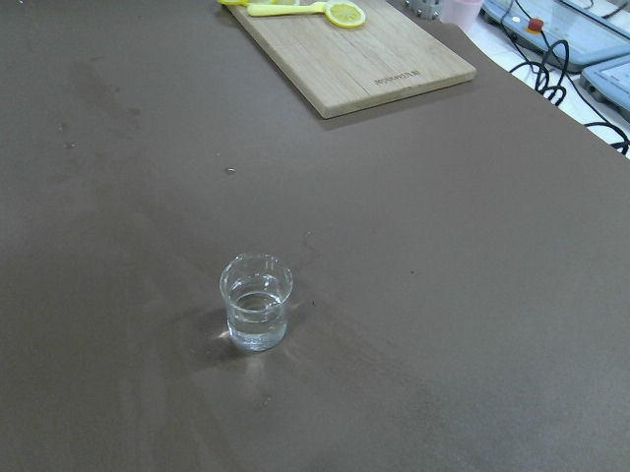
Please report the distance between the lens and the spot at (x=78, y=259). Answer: Roughly 383mm.
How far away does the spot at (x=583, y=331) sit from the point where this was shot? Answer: I'd say 383mm.
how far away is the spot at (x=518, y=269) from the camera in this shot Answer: About 420mm.
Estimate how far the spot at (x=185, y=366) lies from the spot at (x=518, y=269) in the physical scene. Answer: My estimate is 302mm.
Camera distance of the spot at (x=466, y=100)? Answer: About 597mm.
